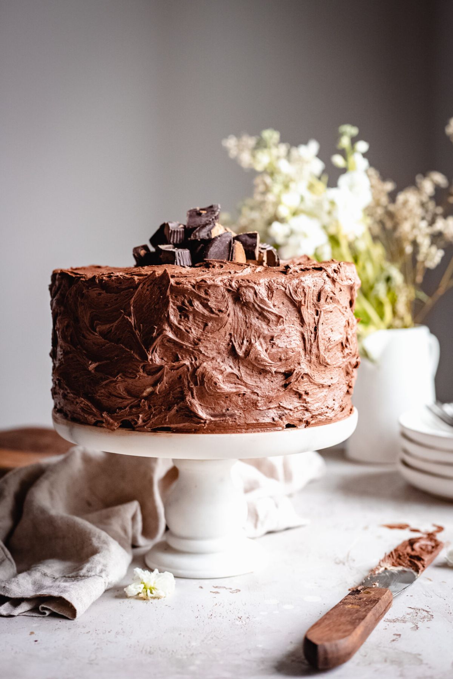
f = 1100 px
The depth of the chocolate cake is twenty-eight inches.
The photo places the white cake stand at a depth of thirty inches.
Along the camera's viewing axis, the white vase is forty-one inches out.
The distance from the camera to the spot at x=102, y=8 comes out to fifty inches.
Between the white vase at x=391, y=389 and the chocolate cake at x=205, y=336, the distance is fifteen inches.
